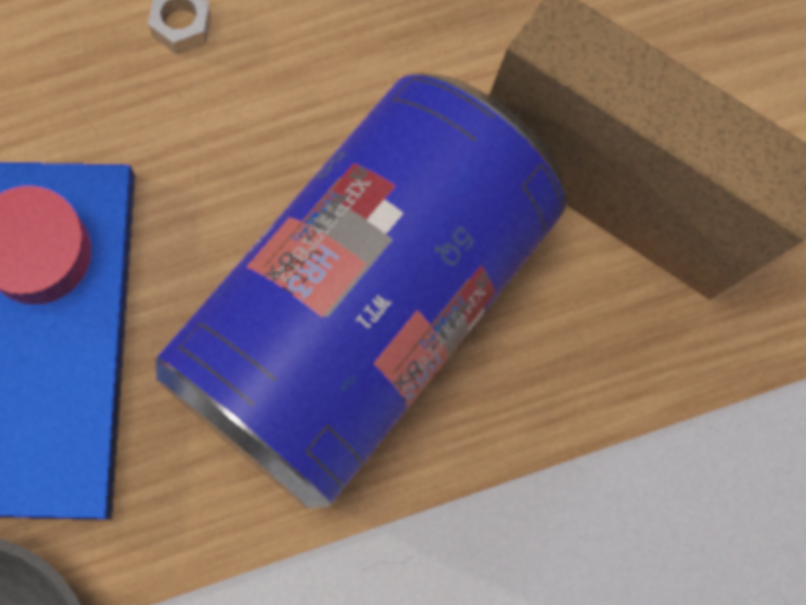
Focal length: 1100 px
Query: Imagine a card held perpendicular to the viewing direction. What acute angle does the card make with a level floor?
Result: About 14°
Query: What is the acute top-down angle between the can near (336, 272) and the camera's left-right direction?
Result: About 52°
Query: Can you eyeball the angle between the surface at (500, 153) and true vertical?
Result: About 74°
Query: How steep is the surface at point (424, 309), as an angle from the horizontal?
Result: About 38°
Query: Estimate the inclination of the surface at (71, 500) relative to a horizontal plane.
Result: About 0°
